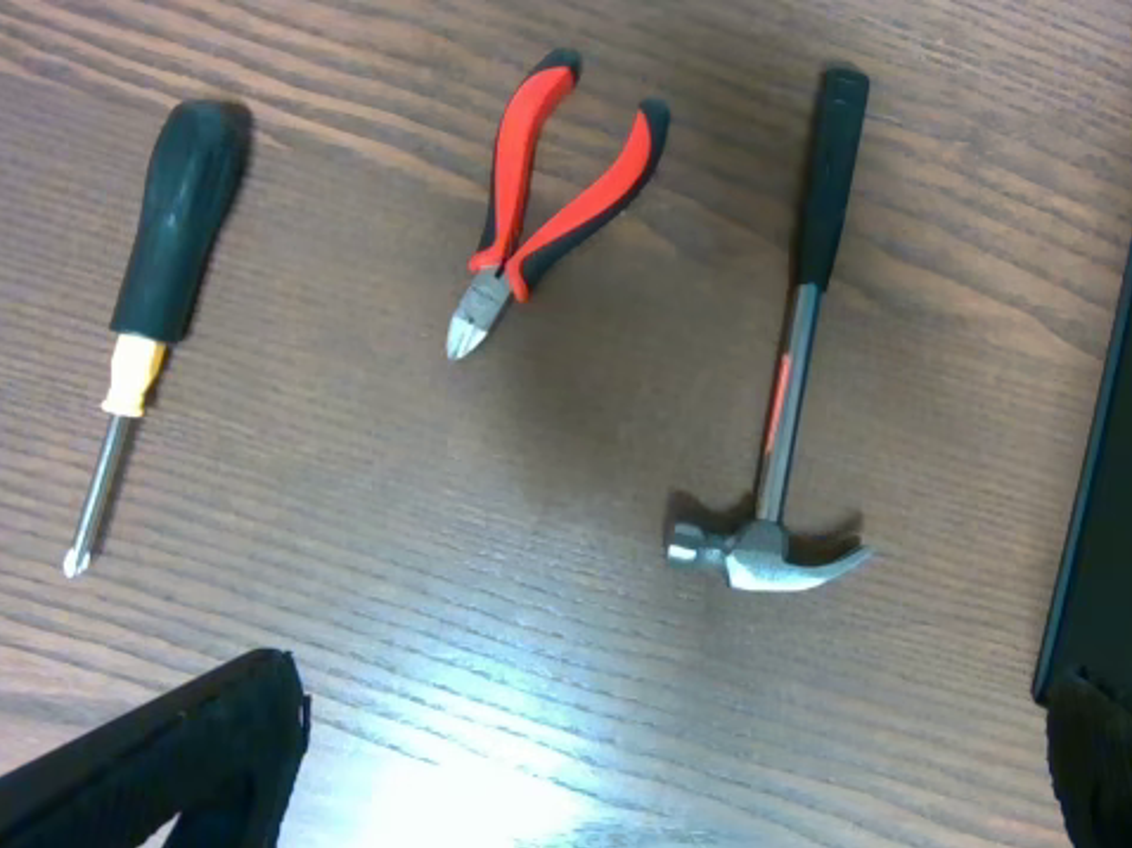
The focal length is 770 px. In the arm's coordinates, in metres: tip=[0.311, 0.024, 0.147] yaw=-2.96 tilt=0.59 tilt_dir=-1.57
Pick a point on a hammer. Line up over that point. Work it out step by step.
Hammer: pixel (747, 555)
Going straight down, the gripper lands at: (617, 590)
Offset right in the image ≈ 0.040 m
Offset up in the image ≈ 0.013 m
Image right, in the arm's axes = (cos(yaw), sin(yaw)) = (cos(-2.96), sin(-2.96)) = (-0.984, -0.181)
Image up, in the arm's axes = (-sin(yaw), cos(yaw)) = (0.181, -0.984)
Move = offset right · image right + offset up · image up = 0.040 · (-0.984, -0.181) + 0.013 · (0.181, -0.984) = (-0.037, -0.020) m
New position = tip + move = (0.311, 0.024) + (-0.037, -0.020) = (0.274, 0.004) m
Length of the move = √((-0.037)² + (-0.020)²) = 0.042 m
Lined up already (within 0.02 m)? 0.042 ≥ 0.02, so no
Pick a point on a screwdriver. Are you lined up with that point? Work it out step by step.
Screwdriver: pixel (197, 157)
Going straight down, the gripper lands at: (617, 590)
Offset right in the image ≈ -0.133 m
Offset up in the image ≈ 0.131 m
Image right, in the arm's axes = (cos(yaw), sin(yaw)) = (cos(-2.96), sin(-2.96)) = (-0.984, -0.181)
Image up, in the arm's axes = (-sin(yaw), cos(yaw)) = (0.181, -0.984)
Move = offset right · image right + offset up · image up = -0.133 · (-0.984, -0.181) + 0.131 · (0.181, -0.984) = (0.155, -0.105) m
New position = tip + move = (0.311, 0.024) + (0.155, -0.105) = (0.466, -0.081) m
Length of the move = √(0.155² + (-0.105)²) = 0.187 m
Lined up (within 0.02 m)? 0.187 ≥ 0.02, so no
